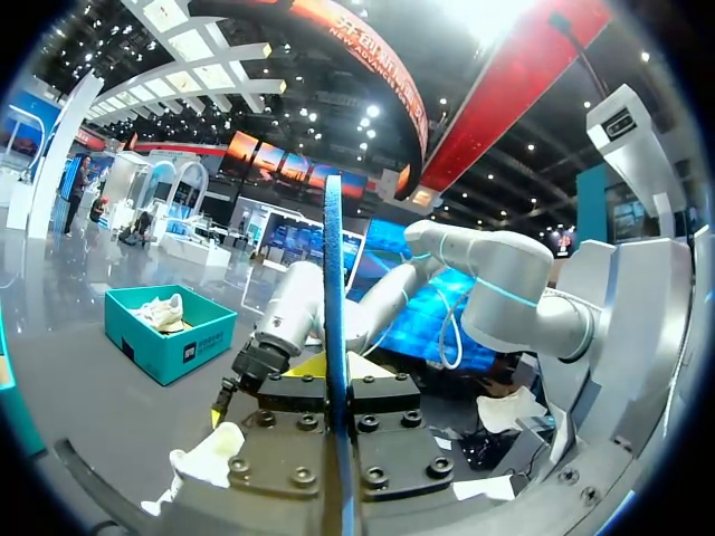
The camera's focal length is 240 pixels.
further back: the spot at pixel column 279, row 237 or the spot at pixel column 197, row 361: the spot at pixel column 279, row 237
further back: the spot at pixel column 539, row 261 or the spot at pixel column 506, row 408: the spot at pixel column 506, row 408
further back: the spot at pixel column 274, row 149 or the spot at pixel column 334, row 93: the spot at pixel column 274, row 149
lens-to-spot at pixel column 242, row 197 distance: 6.31 m
